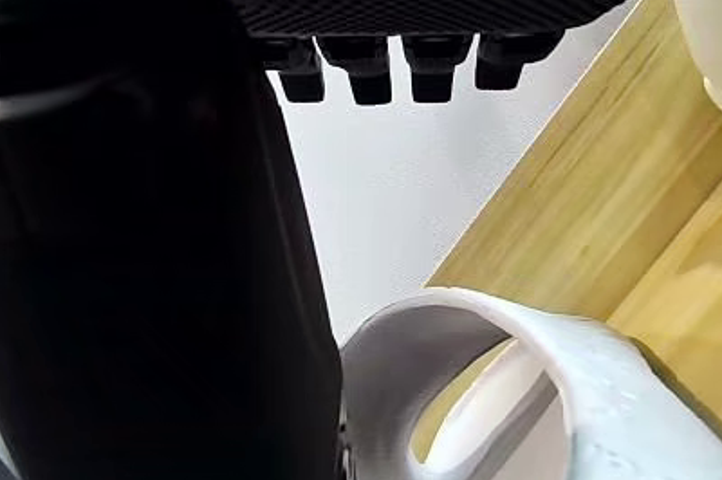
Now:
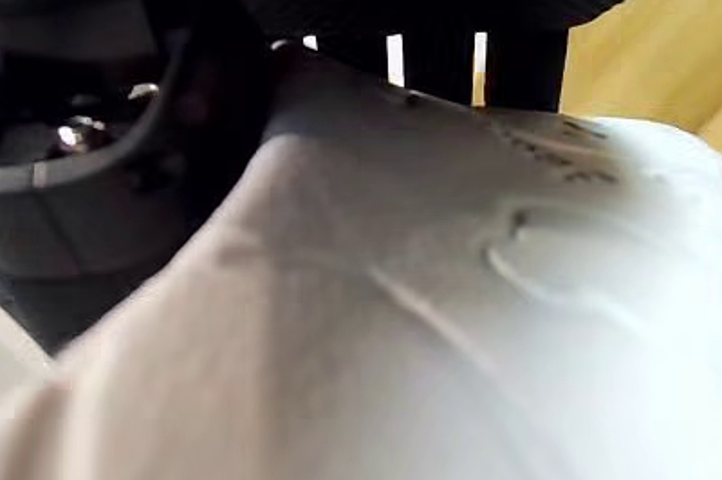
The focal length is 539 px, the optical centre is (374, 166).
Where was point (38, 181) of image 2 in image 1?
moved
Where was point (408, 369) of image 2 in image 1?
out of view
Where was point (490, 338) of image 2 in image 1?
out of view
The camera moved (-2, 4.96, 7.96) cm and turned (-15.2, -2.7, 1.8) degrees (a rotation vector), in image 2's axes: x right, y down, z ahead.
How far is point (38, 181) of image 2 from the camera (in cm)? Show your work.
Same point in image 1: it moved, so can't triangulate
Depth by eye ≈ 4.9 cm
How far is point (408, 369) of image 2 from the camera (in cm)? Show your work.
Same point in image 1: out of view, so can't triangulate
Depth by eye ≈ 5.7 cm
